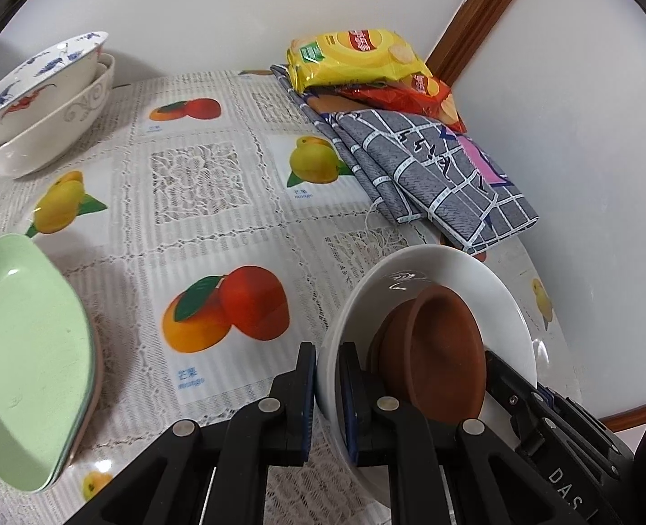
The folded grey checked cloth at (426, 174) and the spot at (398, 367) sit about 0.186 m from each other.
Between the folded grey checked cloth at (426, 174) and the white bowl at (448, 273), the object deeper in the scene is the folded grey checked cloth.
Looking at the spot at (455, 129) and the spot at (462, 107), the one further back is the spot at (462, 107).
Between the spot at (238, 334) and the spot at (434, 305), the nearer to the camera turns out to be the spot at (434, 305).
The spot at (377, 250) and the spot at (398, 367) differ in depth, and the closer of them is the spot at (398, 367).
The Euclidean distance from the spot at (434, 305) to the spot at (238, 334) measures 0.117 m.
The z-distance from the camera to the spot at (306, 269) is 0.204 m.
